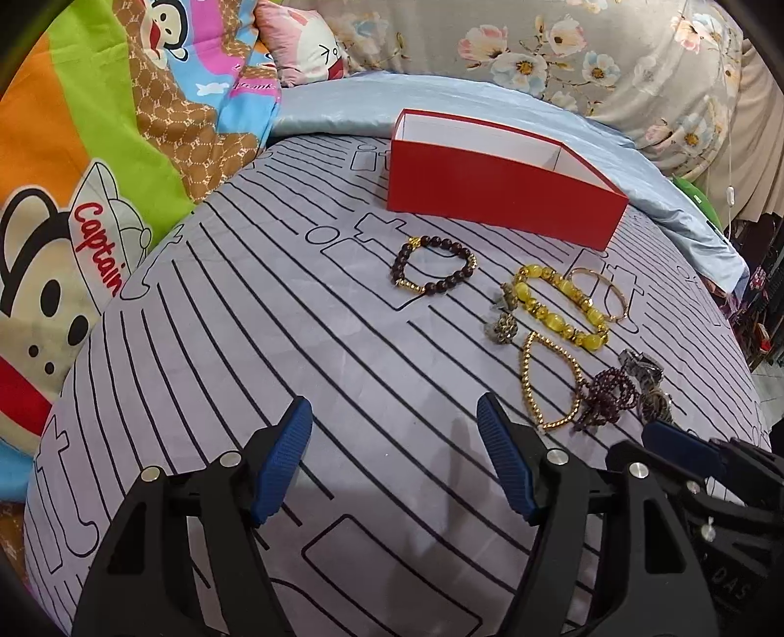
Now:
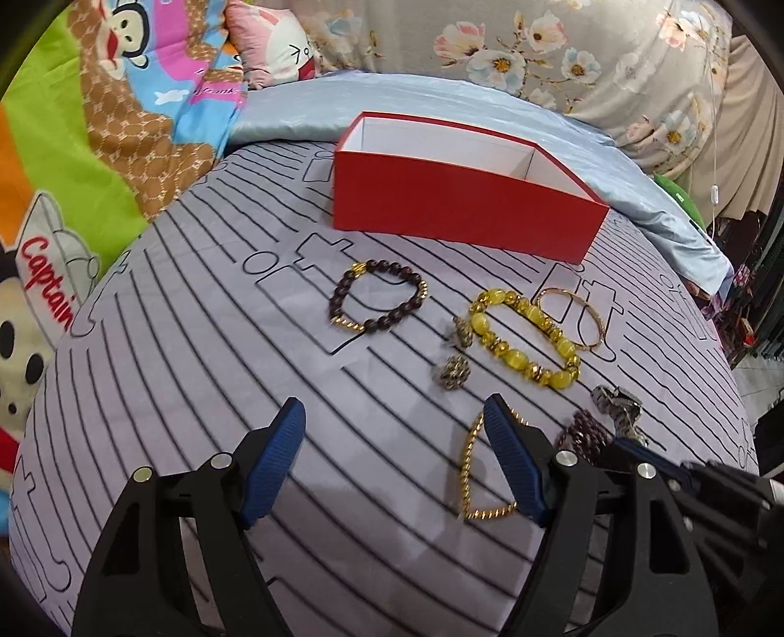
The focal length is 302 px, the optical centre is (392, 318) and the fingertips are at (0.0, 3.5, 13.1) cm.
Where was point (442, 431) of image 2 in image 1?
[497, 377]
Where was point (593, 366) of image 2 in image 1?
[619, 335]
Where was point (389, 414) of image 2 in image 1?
[452, 361]
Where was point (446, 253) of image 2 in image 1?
[488, 234]
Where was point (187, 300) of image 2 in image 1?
[253, 265]
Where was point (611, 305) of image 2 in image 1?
[632, 286]
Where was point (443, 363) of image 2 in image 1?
[494, 321]
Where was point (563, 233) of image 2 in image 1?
[588, 222]
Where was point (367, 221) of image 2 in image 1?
[417, 204]
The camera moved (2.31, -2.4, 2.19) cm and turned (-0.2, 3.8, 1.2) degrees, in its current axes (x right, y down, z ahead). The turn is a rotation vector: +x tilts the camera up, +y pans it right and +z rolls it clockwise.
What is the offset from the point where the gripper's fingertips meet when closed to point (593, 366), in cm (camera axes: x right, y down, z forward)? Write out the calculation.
In image 1: (619, 335)
Lens distortion: too large to triangulate
Depth: about 17.0 cm
Right of the camera: about 13.6 cm
Down from the camera: about 3.3 cm
From the fingertips = (right, down, depth) - fingertips = (13.6, 3.3, 17.0) - (0.0, 3.5, 13.1) = (13.6, -0.2, 3.9) cm
Would closing now pinch that exact spot? no
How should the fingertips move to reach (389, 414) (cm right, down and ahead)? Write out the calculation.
In image 1: (452, 361)
Lens distortion: small
Without the rotation = (452, 361) rotated by (0.2, -3.8, -1.2) degrees = (432, 358)
Parallax in y = 358 - 414 = -56 px
Pixels from centre = 358 - 318 = 40 px
Depth = (focal length * move down - pixels from centre * move ahead) / parallax = (302 * (-2.4) - 40 * 2.19) / (-56) = (-724.8 - 87.6) / (-56) = -812.4 / (-56) = 14.5 cm
Right of the camera: about -0.1 cm
Down from the camera: about 4.8 cm
From the fingertips = (right, down, depth) - fingertips = (-0.1, 4.8, 14.5) - (0.0, 3.5, 13.1) = (-0.1, 1.3, 1.4) cm
Would closing now pinch that exact spot? maybe
